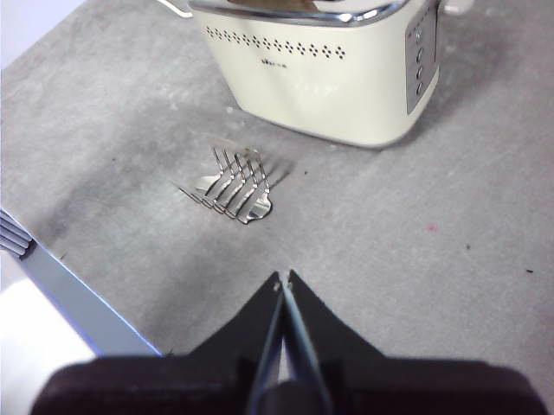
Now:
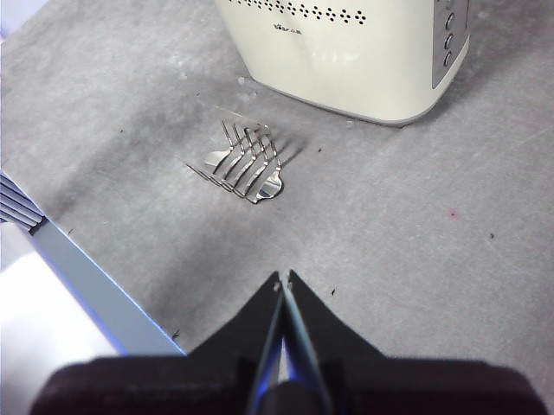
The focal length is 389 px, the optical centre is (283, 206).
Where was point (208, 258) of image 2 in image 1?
[201, 277]
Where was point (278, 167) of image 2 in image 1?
[266, 189]
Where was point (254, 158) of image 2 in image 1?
[244, 181]
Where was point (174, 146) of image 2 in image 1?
[166, 172]
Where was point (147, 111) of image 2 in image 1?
[139, 139]
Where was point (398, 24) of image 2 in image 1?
[373, 57]
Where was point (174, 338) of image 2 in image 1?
hidden
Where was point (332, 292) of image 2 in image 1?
hidden
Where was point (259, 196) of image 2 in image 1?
[249, 217]
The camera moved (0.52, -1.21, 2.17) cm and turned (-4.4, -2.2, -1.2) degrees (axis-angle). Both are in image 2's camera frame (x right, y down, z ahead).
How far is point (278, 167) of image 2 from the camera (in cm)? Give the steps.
Match in image 1: (266, 189)
Lens distortion: small
Corrected for the turn = (266, 189) rotated by (4.4, 2.2, 1.2) degrees = (282, 159)
Parallax in y = 159 - 167 = -8 px, too small to triangulate
Depth ≈ 44.4 cm
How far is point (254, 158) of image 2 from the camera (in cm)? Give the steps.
Match in image 1: (244, 181)
Lens distortion: small
Corrected for the turn = (244, 181) rotated by (4.4, 2.2, 1.2) degrees = (260, 150)
Parallax in y = 150 - 158 = -8 px, too small to triangulate
Depth ≈ 46.0 cm
